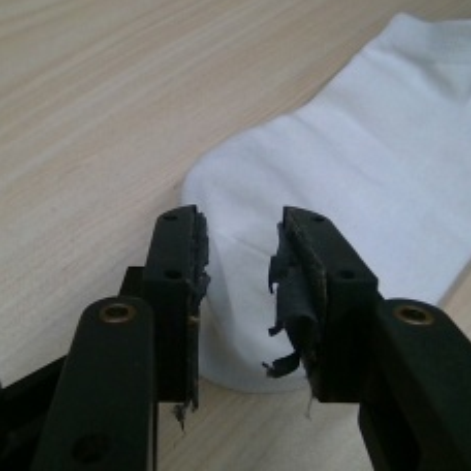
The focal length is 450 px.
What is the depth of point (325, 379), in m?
0.076
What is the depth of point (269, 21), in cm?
20.8
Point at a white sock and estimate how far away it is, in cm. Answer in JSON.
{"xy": [432, 137], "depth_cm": 18.1}
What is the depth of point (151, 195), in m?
0.154
